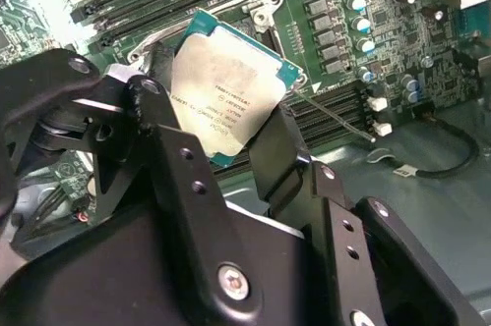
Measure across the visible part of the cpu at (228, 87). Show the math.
Real size ≈ 4.3 cm
Edges: (179, 41), (264, 121)
Size in pixels = √((264 − 179)² + (121 − 41)²) = 117 px
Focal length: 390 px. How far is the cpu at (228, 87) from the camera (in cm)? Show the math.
Depth = focal length × real size ÷ size in pixels = 390 × 4.3 ÷ 117 = 14.3 cm
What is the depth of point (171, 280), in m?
0.07
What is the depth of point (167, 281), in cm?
6.6
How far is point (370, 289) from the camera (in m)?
0.08
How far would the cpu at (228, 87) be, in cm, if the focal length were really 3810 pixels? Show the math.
Depth = focal length × real size ÷ size in pixels = 3810 × 4.3 ÷ 117 = 140.0 cm
